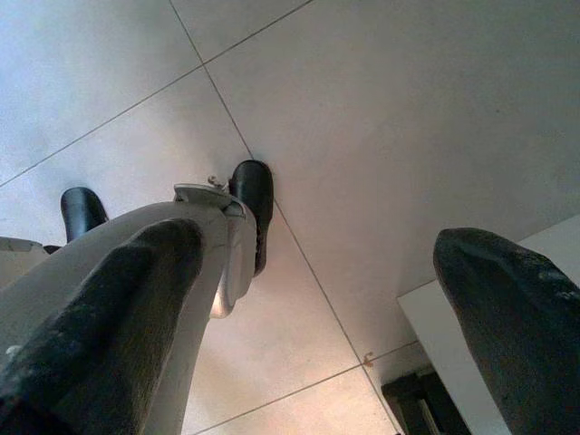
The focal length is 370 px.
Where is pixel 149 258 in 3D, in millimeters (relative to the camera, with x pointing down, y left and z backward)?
(9, 29, -75)

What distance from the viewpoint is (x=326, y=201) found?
605 millimetres

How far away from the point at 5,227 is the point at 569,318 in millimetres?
792

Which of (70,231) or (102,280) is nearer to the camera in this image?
(102,280)

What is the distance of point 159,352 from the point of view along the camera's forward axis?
0.078 metres

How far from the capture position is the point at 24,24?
0.577 m

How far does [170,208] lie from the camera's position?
0.706 ft

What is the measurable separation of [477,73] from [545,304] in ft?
1.954

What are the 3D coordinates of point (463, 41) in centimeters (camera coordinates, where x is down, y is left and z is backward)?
(-26.1, -26.3, -54.7)

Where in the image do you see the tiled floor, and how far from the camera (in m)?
(380, 109), 0.572 m

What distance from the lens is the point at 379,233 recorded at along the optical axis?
0.608 meters

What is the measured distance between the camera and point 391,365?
65.0 cm

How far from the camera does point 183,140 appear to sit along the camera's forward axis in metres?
0.595

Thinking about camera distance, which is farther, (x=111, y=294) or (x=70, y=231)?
(x=70, y=231)

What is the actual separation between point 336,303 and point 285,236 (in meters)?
0.148

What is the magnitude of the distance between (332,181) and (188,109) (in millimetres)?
259

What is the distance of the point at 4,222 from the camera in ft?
2.083

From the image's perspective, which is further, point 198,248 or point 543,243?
point 543,243
